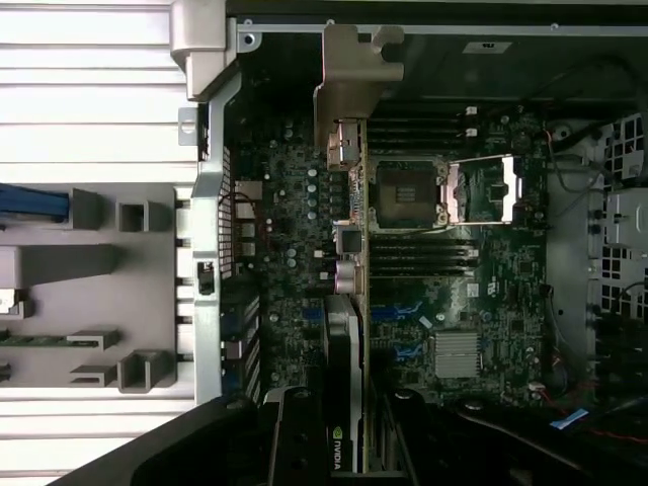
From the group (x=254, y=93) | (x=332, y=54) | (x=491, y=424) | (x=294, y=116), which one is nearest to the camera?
(x=491, y=424)

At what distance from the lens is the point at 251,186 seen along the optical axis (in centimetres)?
36.1

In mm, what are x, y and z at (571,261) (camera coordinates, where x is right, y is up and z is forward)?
(259, -14, 411)

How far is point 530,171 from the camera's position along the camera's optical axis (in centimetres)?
39.6

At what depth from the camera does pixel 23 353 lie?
0.40m

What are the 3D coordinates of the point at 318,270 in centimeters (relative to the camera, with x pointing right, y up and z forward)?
(-0.4, -2.2, 38.8)

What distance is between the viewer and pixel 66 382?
1.326 feet

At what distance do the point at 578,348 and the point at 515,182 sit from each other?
20.2cm

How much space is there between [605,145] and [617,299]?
156mm

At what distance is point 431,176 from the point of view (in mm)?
390

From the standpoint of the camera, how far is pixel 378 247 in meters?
0.39

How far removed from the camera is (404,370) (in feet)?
1.30

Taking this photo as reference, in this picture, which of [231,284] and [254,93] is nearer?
[254,93]

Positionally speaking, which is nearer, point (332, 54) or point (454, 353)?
point (332, 54)

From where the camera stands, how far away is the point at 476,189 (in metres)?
0.40

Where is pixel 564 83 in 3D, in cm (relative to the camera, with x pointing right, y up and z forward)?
(20.9, 14.2, 34.1)

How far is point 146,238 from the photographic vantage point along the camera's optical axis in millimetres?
405

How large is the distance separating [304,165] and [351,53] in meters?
0.27

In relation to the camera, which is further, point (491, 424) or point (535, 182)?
point (535, 182)

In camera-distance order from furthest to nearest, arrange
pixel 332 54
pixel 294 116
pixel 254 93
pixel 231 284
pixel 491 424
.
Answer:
pixel 294 116 → pixel 231 284 → pixel 254 93 → pixel 332 54 → pixel 491 424

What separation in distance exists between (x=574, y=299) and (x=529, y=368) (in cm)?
8.8

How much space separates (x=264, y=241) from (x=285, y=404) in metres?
0.29

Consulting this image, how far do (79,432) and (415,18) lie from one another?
48.5 centimetres
